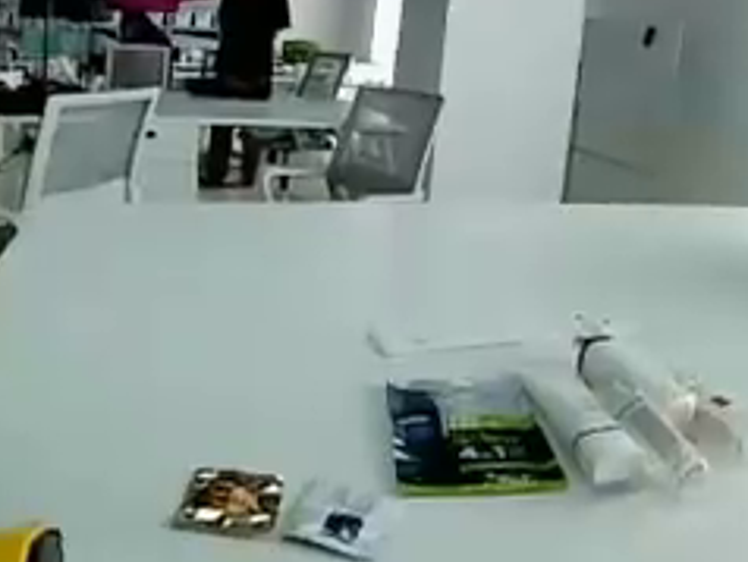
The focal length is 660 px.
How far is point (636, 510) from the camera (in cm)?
41.0
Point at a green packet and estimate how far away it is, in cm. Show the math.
Pixel: (469, 437)
Edge pixels: (395, 440), (546, 434)
Apparent size = √((546 − 395)² + (440 − 434)²) = 151 px
Actual size ≈ 11.6 cm
Distance = focal length × actual size / apparent size = 660 × 11.6 / 151 = 50.7 cm
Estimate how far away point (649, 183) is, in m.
3.653
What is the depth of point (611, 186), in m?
3.943
